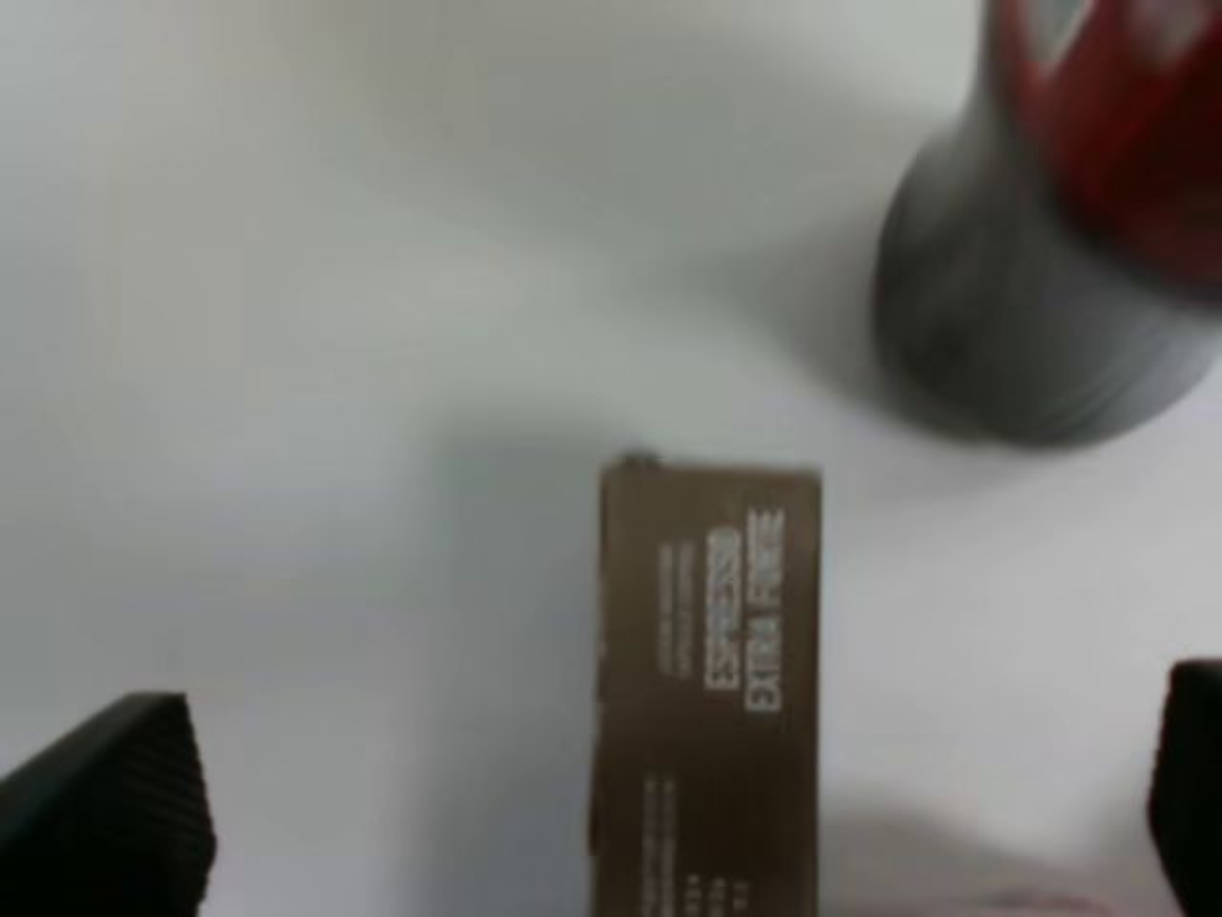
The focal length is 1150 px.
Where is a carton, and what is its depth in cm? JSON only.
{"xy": [707, 677], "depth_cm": 14.9}
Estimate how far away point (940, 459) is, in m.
0.215
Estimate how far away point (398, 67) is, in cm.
22.5
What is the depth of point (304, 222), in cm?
22.4
